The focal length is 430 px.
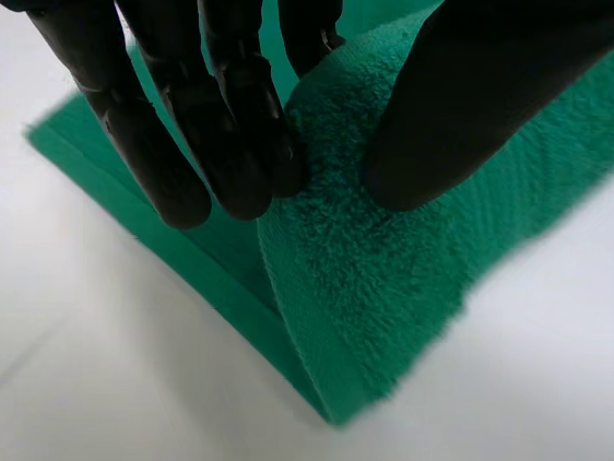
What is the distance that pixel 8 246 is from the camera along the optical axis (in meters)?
0.24

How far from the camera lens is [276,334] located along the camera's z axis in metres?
0.21

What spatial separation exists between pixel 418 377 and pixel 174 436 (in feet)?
0.35

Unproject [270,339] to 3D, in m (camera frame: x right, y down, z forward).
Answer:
(-0.018, 0.053, 0.208)

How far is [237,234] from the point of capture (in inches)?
9.06

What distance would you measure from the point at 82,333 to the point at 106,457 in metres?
0.06

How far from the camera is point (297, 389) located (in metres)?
0.20

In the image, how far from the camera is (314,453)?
0.18 meters

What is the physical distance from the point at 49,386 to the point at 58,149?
15.5cm

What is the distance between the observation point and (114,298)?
0.22 m

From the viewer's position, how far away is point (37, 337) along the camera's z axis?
0.21 meters

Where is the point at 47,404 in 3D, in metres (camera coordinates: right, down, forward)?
(-0.121, 0.081, 0.196)

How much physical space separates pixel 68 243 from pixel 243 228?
0.334ft

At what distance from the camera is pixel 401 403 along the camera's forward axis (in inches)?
6.92

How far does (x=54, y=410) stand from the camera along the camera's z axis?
0.639 ft

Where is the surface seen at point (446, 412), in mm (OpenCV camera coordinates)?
(54, 71, 169)

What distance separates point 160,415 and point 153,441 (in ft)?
0.04
